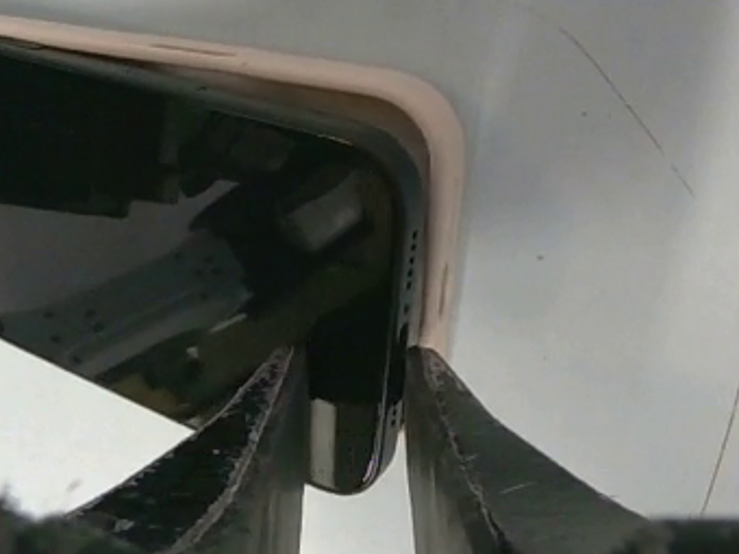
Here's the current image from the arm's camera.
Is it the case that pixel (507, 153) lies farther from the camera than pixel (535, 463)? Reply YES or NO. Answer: YES
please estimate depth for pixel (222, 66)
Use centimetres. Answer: About 16.1 centimeters
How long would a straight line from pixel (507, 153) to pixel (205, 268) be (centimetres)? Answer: About 6.2 centimeters
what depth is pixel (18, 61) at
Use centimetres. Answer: About 17.1 centimeters
